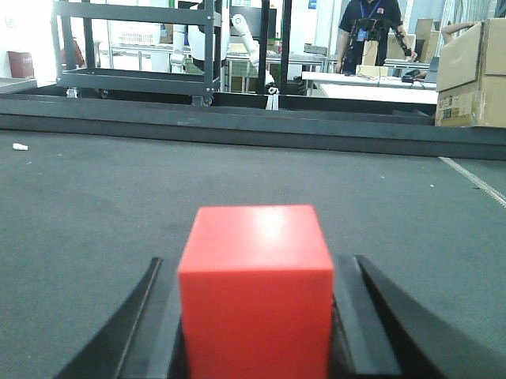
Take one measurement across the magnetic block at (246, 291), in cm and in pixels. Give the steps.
Real size ≈ 3.3 cm
Endpoints: (179, 291), (332, 291)
Size in pixels = 332 − 179 = 153 px
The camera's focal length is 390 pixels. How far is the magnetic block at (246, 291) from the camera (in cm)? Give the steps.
Depth = focal length × real size ÷ size in pixels = 390 × 3.3 ÷ 153 = 8.4 cm
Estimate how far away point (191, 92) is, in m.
1.624
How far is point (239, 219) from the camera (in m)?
0.105
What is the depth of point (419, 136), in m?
0.949
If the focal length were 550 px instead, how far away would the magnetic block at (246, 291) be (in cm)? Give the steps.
Depth = focal length × real size ÷ size in pixels = 550 × 3.3 ÷ 153 = 11.9 cm
